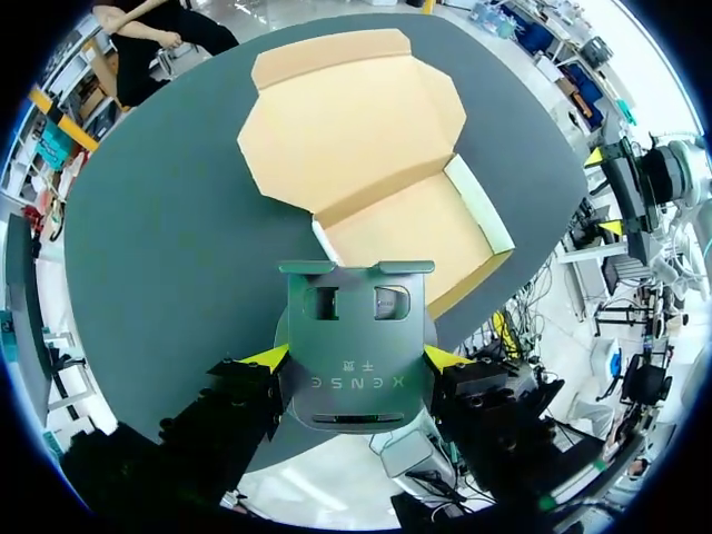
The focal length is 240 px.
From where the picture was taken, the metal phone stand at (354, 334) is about 8.8 centimeters away.
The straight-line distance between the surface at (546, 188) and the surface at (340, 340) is 46.2 centimeters.
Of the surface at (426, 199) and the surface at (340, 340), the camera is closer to the surface at (340, 340).
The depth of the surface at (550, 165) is 33.4 centimeters.
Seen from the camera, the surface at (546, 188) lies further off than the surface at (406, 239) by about 5.4 centimeters.
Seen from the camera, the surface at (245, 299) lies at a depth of 23.8 centimeters.
